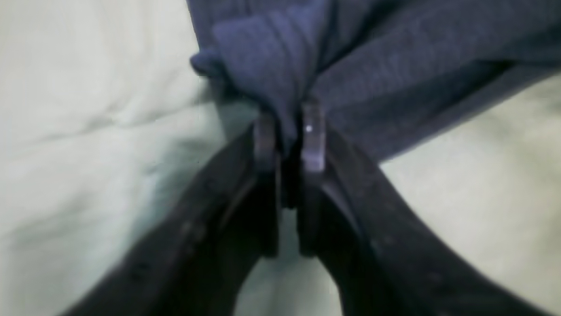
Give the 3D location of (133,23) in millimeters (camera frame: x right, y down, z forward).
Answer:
(-77, -70, 194)

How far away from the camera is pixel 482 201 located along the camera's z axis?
0.179 m

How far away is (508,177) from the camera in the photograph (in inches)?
7.06

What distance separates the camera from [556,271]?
175mm

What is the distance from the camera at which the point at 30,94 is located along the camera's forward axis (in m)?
0.192

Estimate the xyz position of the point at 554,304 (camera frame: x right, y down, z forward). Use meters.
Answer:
(0.133, 0.071, 0.174)

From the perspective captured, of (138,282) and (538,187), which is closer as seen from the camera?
(138,282)

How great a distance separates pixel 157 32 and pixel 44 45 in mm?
59

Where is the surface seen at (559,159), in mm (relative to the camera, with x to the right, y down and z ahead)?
(139, 1, 179)

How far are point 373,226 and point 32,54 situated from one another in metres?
0.202

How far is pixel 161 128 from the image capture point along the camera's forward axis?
7.41 inches

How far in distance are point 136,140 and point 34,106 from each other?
0.183 ft

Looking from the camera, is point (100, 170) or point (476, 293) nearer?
point (476, 293)

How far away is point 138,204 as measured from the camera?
0.186 metres

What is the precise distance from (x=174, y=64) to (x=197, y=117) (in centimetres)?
3.1

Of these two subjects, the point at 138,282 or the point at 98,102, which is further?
the point at 98,102

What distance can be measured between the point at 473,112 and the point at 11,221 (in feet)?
0.764

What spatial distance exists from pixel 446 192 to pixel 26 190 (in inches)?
8.19

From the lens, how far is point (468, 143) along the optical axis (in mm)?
181

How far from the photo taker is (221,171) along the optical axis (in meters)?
0.090

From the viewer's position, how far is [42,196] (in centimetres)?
18.7
